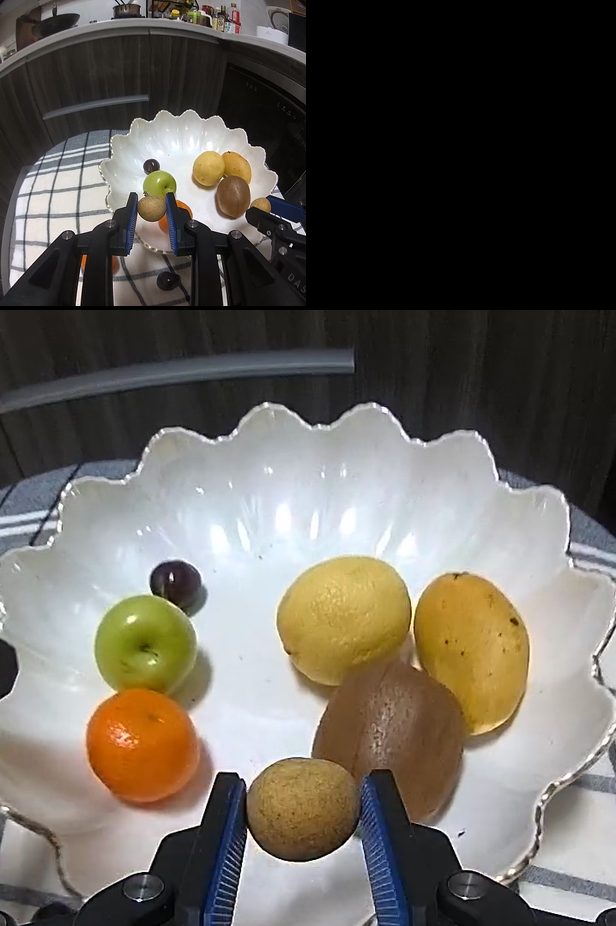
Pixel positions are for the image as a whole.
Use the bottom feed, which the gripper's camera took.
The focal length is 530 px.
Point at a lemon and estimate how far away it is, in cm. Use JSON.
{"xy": [345, 620], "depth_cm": 21.5}
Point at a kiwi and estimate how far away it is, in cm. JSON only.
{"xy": [389, 737], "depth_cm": 18.0}
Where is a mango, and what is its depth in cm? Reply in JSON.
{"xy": [473, 652], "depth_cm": 20.9}
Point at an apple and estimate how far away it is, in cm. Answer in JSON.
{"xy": [145, 644], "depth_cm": 22.5}
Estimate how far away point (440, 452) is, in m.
0.277
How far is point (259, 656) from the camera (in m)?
0.267
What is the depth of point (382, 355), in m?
0.643
